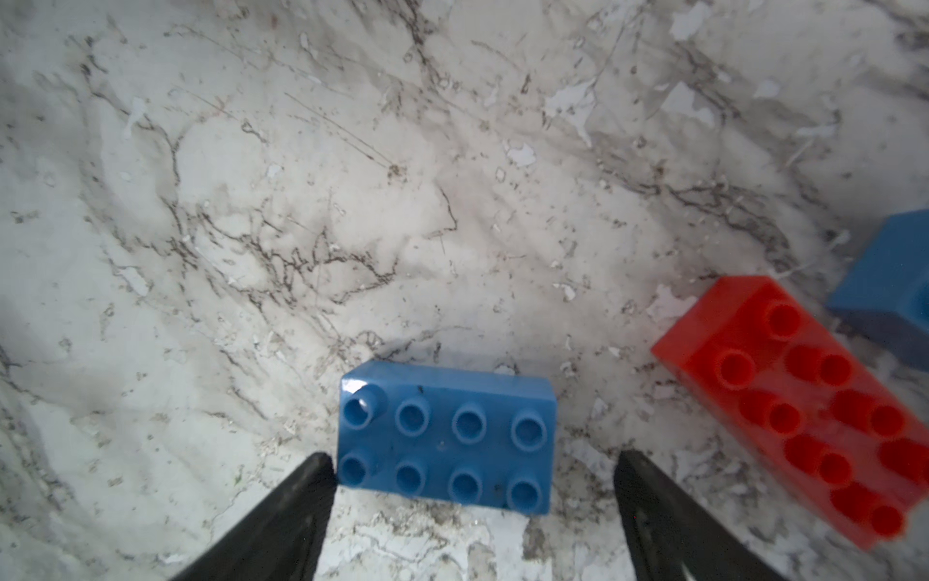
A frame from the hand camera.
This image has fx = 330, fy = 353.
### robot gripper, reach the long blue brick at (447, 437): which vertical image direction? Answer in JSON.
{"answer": "up"}

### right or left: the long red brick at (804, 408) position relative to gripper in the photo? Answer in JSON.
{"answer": "right"}

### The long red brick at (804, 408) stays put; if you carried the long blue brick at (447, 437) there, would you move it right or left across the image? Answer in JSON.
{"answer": "right"}

